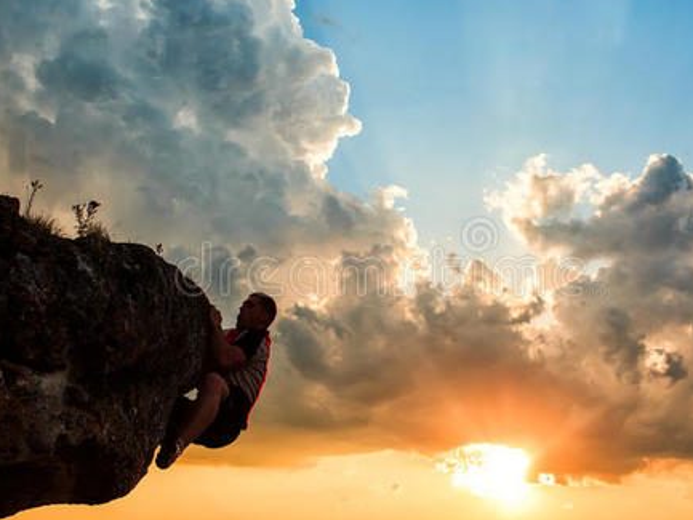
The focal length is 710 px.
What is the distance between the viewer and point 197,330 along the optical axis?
13.0 m

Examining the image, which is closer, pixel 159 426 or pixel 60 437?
pixel 60 437

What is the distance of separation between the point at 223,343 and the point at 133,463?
2548 millimetres

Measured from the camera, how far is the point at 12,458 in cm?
1044

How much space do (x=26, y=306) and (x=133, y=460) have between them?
3397 mm

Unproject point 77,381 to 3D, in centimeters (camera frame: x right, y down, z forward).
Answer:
(-420, 189, 1135)

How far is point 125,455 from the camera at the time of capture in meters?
11.9

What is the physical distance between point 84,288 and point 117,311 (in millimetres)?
617

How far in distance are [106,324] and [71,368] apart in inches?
34.7

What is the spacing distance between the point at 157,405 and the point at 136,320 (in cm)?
193

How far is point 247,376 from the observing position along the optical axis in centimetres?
1368

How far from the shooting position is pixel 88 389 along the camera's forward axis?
37.9 feet

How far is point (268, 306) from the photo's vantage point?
1369cm

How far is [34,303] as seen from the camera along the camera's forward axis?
34.0 feet

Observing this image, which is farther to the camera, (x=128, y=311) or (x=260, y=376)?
(x=260, y=376)

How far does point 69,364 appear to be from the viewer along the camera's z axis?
11.2 metres

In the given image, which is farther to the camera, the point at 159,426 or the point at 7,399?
the point at 159,426

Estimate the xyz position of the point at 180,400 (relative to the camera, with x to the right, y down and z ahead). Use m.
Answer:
(-3.23, 2.70, 13.90)

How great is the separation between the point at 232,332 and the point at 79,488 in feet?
12.3

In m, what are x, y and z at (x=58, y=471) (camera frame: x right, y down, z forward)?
(-4.61, 3.36, 11.64)

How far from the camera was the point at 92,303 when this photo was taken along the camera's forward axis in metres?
11.0
